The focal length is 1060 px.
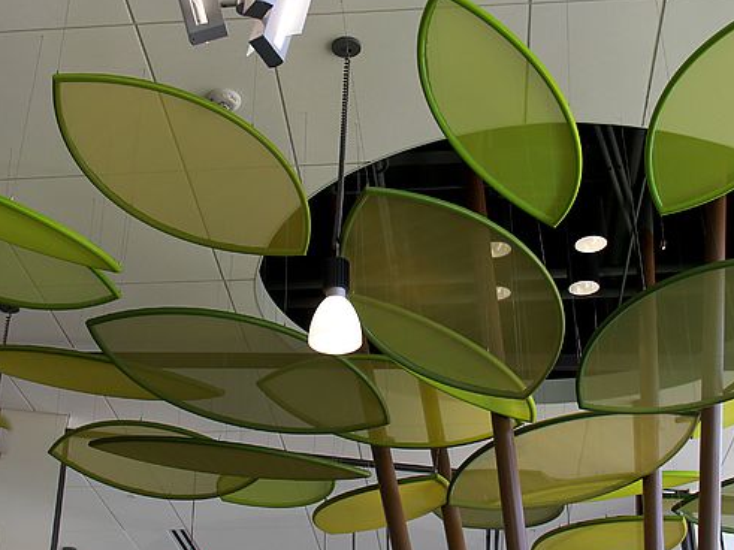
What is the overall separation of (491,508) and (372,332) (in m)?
1.50

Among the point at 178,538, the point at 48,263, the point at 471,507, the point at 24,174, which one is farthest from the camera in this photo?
the point at 178,538

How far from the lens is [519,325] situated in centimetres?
320

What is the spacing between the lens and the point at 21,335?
671 cm

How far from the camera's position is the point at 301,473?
4186mm

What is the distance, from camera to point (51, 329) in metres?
6.62

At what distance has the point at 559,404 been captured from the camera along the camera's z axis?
759 cm

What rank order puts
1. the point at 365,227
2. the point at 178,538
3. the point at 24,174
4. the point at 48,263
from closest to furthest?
1. the point at 365,227
2. the point at 48,263
3. the point at 24,174
4. the point at 178,538

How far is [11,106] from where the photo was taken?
189 inches

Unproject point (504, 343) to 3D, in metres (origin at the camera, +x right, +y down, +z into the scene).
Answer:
(0.42, 0.21, 3.24)

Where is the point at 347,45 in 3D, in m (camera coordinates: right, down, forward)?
(-0.08, -0.94, 4.43)

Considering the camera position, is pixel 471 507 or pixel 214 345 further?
pixel 471 507

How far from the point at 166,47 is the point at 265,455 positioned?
1745 millimetres

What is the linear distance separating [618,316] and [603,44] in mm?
1731

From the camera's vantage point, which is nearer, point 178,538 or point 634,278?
point 634,278

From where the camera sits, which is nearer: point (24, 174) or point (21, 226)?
point (21, 226)

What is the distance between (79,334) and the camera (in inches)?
261

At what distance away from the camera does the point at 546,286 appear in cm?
310

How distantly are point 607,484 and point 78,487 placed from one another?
15.7 feet

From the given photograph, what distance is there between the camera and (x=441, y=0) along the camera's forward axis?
2757mm

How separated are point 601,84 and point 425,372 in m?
1.96

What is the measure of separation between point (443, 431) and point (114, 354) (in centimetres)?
135

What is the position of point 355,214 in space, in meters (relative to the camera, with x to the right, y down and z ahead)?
(-0.03, -0.16, 2.92)
